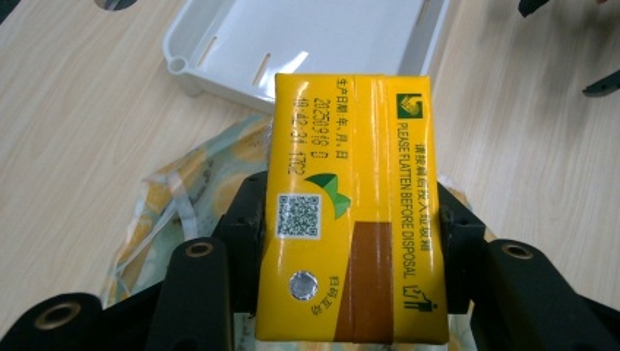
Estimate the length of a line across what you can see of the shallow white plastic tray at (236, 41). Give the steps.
Real span ≈ 21.0 cm
Edges: (165, 56), (432, 56)
Span in the image = 432 - 165 = 267 px
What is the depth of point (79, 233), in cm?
25.1
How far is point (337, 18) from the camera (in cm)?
30.2
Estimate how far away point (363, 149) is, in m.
0.08
